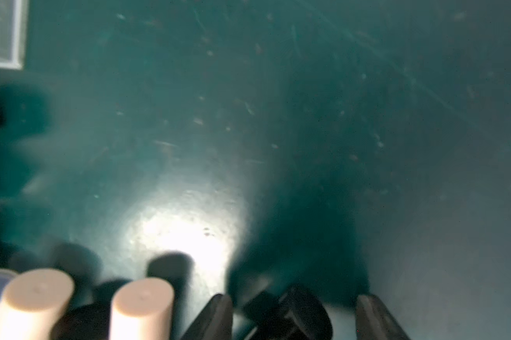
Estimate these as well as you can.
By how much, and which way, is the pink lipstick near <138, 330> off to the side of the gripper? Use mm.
Estimate: 51 millimeters left.

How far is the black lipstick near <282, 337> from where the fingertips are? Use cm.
It measures 1.7 centimeters.

